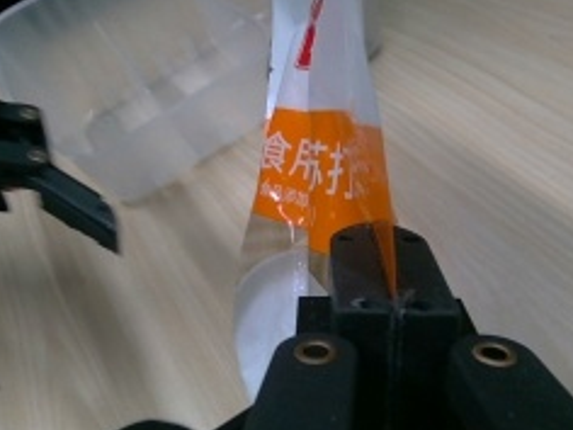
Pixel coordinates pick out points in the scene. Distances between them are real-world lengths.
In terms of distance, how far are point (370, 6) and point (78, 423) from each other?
0.29 m

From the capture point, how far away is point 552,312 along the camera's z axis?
0.708 ft

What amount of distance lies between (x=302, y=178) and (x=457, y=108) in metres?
0.20

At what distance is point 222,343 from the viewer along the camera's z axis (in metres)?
0.26

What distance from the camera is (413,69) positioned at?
349 mm

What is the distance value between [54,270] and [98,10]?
191 millimetres

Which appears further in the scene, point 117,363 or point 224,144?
point 224,144

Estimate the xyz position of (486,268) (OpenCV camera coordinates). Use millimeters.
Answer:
(93, 25, 239)

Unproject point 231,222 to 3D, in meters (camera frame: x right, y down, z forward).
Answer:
(-0.031, 0.004, 0.310)

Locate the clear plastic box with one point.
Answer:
(159, 69)

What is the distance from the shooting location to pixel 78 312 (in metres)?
0.30

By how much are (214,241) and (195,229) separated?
18 millimetres

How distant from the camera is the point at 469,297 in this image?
232mm

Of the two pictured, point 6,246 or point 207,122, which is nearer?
point 207,122

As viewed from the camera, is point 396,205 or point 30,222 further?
point 30,222

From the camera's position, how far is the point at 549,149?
0.27m

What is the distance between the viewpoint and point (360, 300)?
7.9 centimetres

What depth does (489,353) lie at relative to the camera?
0.07 m
